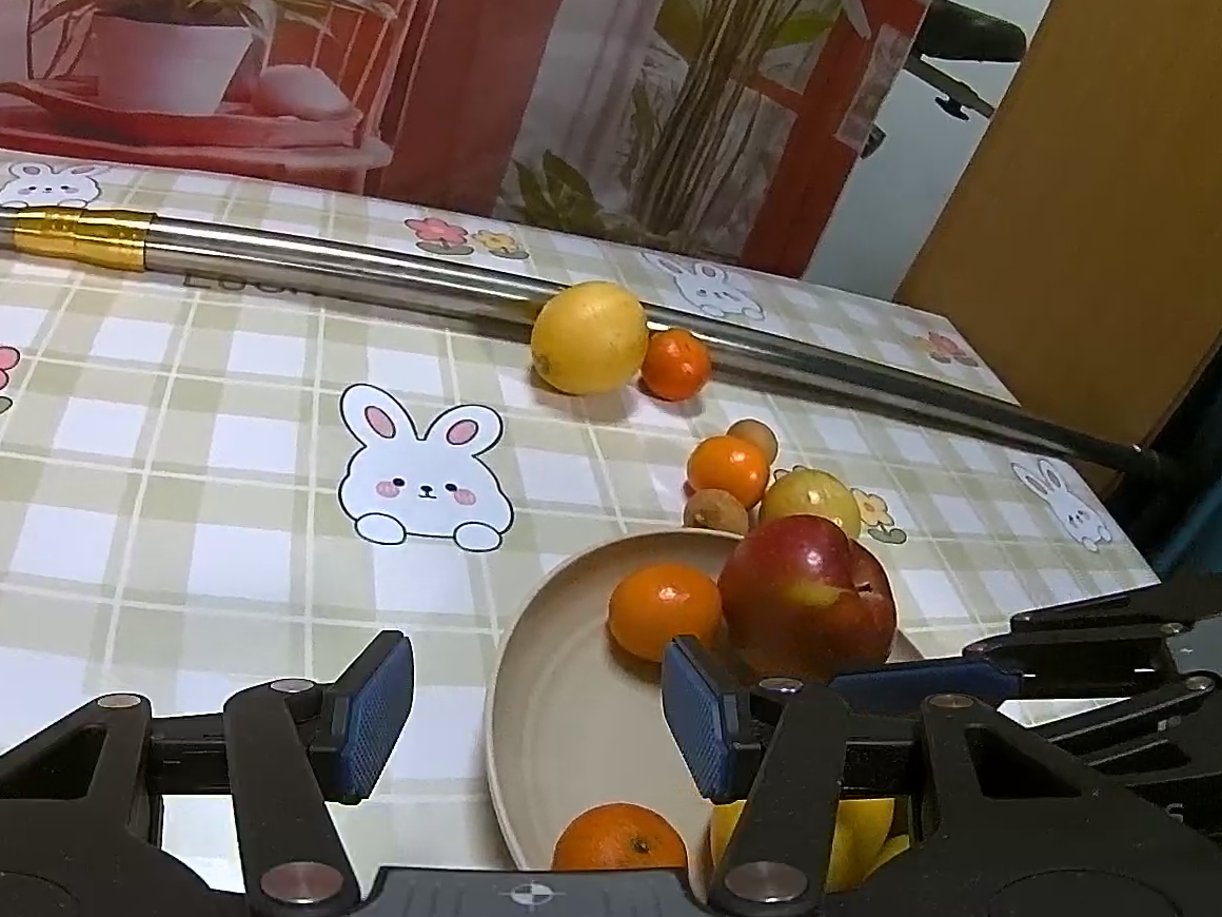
If a second camera were placed far out along the first camera's view direction, facing back at it, which object would it see as closer, the red apple or the lemon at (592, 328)? Return JSON.
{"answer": "the lemon"}
Suppose a straight sweep across the picture passes the lemon and then the red apple. Does it end on the right or left side? Return JSON.
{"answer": "right"}
If the wrist turned the camera away from the yellow-green fruit at (809, 489), would it be turning right or left? Return JSON.
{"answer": "left"}
Suppose a sound pulse were emitted from the camera. Which would it hit sooner, the lemon or the red apple? Return JSON.
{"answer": "the red apple"}
If the red apple were pushed directly away from the centre of the photo, which way would it move in the image, left or right? Return JSON.
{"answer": "right"}
To close the gap between the lemon and the yellow-green fruit at (809, 489) by moving only the yellow-green fruit at (809, 489), which way should the arm slide it in the image, left or right? Return JSON.
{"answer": "left"}
